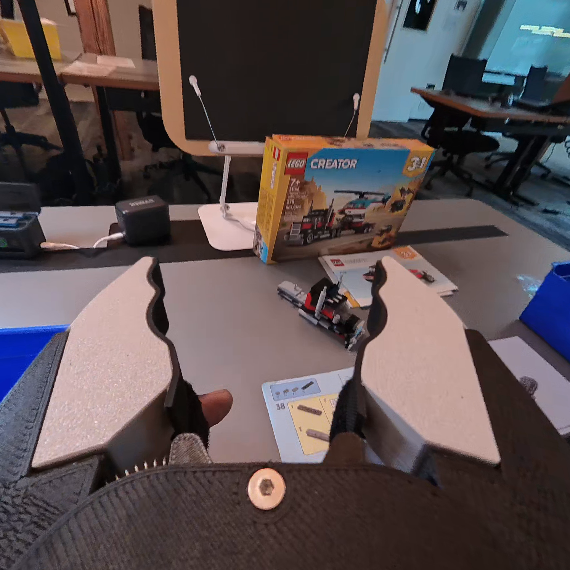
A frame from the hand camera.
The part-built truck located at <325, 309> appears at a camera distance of 398 millimeters.
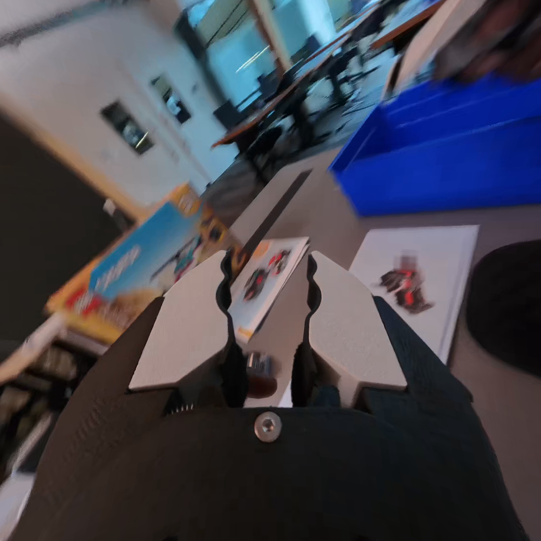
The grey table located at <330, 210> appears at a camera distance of 449 millimeters.
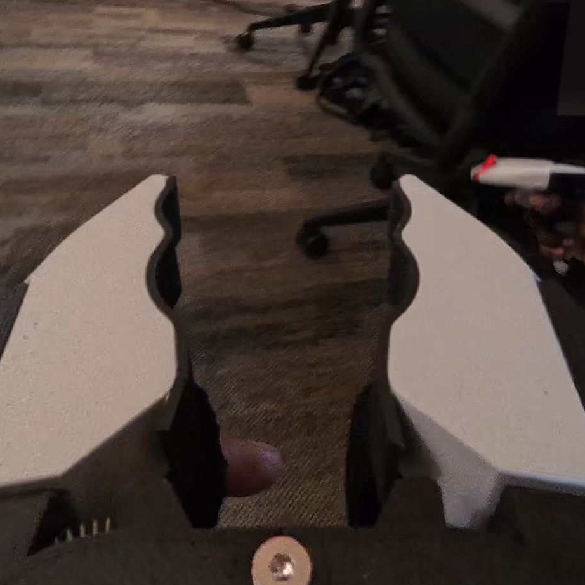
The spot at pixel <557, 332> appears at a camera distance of 83 millimeters.
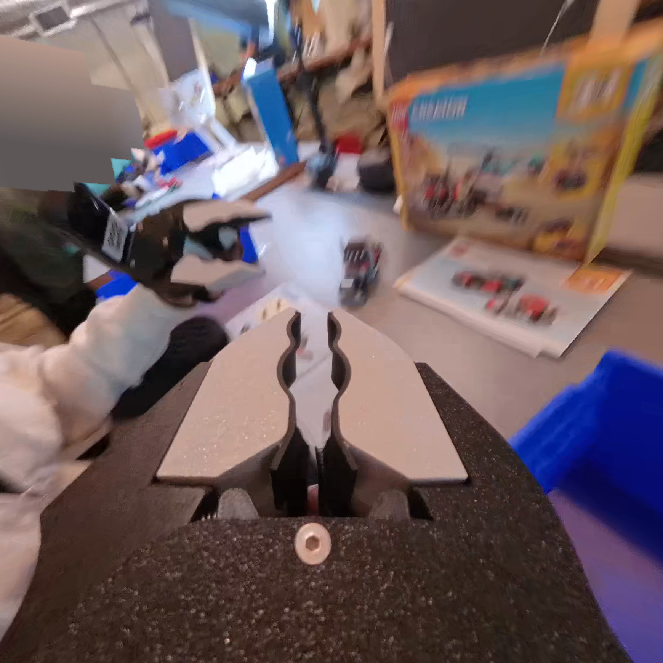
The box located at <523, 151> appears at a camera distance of 328 millimeters.
